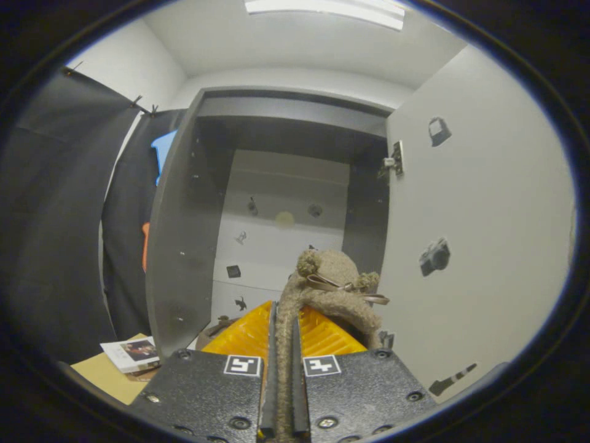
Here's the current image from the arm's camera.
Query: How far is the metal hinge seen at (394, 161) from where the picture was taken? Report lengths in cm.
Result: I'd say 29.5 cm.
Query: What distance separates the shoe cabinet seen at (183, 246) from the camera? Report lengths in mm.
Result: That's 344 mm.
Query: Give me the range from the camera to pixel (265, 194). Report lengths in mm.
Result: The depth is 567 mm.
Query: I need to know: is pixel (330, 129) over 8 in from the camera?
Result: yep
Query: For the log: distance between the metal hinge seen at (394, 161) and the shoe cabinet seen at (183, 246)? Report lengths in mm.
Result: I get 420 mm.
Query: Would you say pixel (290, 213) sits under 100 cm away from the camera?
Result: yep
